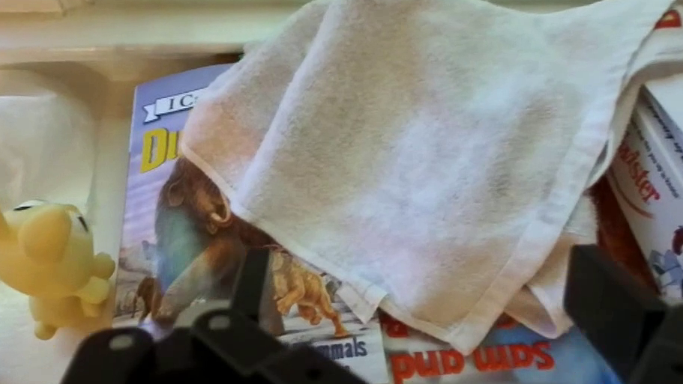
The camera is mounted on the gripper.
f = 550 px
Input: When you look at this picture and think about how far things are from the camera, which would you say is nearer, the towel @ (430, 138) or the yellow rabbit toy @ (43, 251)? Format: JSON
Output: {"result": "yellow rabbit toy"}
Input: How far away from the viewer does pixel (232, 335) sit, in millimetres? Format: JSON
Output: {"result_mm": 108}
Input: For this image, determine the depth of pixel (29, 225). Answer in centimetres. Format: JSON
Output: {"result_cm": 24.6}
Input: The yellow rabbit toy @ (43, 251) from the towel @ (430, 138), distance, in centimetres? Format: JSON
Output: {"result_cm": 20.9}
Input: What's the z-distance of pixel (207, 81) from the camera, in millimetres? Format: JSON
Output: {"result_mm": 374}
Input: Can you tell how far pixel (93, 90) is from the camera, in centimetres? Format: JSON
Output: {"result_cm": 42.0}
